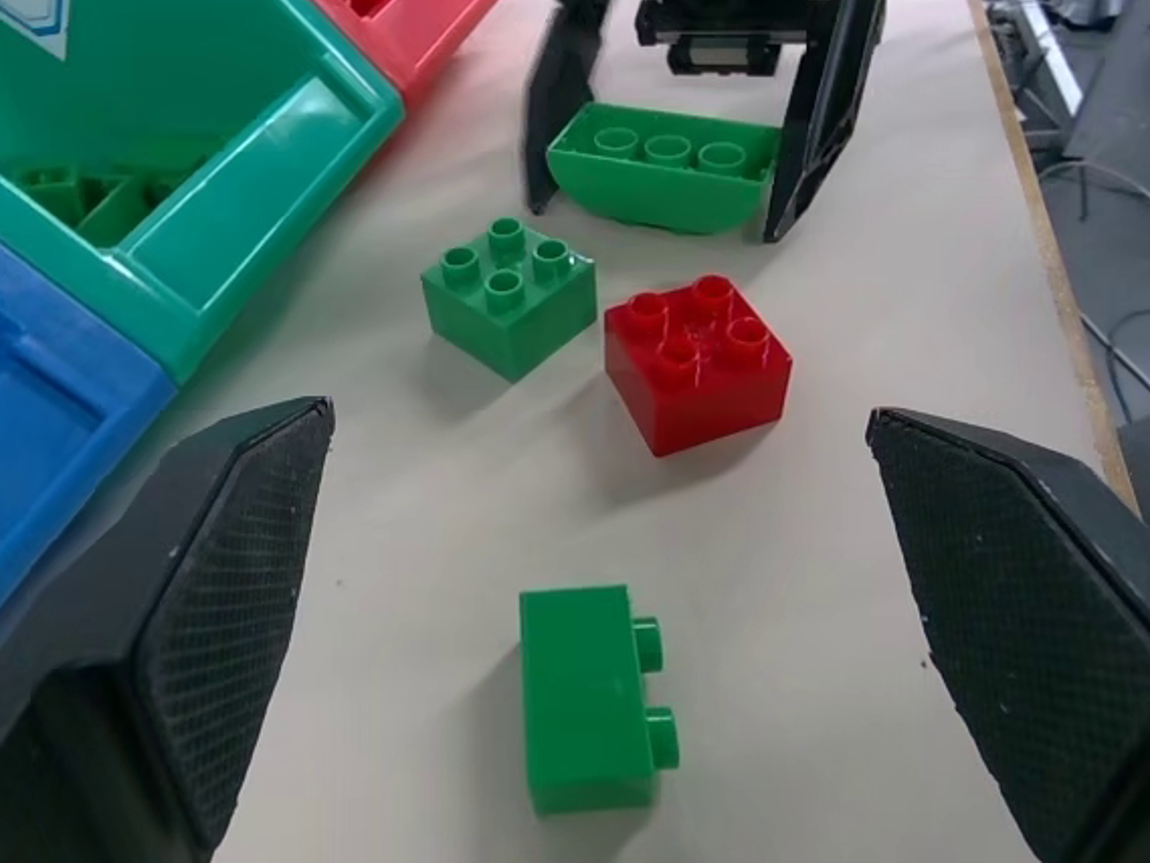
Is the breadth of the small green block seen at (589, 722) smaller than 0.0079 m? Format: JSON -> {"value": false}
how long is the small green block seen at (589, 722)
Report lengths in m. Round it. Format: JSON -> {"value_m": 0.04}
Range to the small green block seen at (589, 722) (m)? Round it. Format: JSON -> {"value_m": 0.13}
